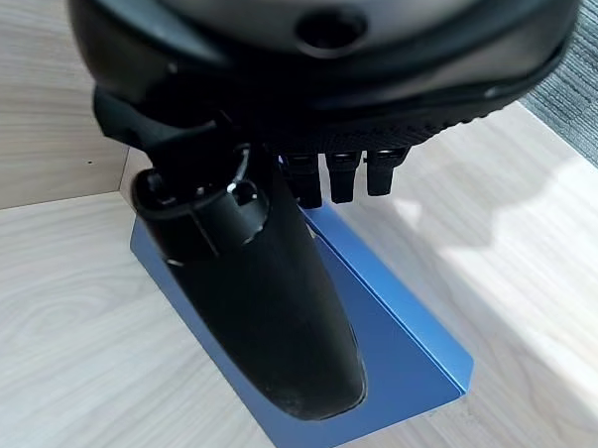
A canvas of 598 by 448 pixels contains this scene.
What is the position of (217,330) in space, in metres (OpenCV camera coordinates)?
(-0.018, 0.023, 0.066)

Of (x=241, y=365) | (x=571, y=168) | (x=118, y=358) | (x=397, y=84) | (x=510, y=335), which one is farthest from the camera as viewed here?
(x=118, y=358)

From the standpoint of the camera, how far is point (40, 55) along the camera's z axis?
230mm

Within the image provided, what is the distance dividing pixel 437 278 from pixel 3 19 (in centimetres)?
33.7

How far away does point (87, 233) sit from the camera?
30.6cm

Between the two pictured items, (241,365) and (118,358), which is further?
(118,358)

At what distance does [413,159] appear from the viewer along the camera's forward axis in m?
0.191

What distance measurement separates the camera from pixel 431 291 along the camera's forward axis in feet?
0.667

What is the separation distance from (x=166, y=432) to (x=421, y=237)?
0.253 metres

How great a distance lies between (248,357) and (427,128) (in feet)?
0.207

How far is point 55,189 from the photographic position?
31.8 centimetres

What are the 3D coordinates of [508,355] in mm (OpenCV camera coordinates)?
(133, 84, 187)

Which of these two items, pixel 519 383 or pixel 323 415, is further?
pixel 519 383

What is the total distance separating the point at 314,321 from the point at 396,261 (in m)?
0.157

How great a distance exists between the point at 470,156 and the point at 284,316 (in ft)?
0.526

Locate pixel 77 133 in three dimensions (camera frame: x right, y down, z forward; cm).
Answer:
(-21.9, -8.9, 30.2)

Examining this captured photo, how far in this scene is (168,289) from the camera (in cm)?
30.6

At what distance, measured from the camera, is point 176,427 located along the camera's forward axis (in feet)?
0.814

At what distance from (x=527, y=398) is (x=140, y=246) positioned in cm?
34.6

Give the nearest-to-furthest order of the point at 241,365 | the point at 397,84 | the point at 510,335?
1. the point at 397,84
2. the point at 241,365
3. the point at 510,335

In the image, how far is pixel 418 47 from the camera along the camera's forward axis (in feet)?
0.134

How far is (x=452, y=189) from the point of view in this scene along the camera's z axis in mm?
182
